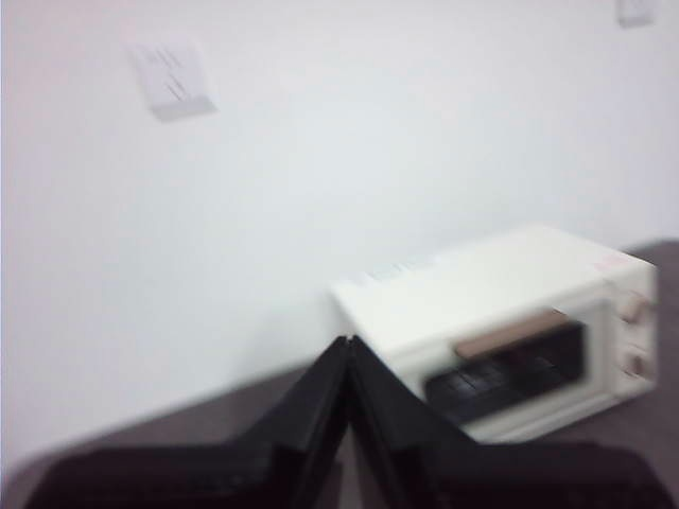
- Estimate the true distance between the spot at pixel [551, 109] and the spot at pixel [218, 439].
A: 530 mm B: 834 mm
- B: 834 mm
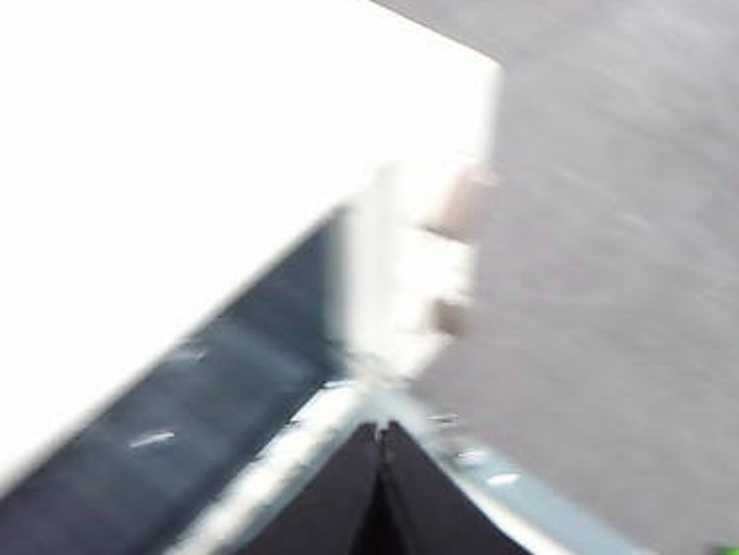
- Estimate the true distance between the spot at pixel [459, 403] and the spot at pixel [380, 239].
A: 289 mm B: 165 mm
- B: 165 mm
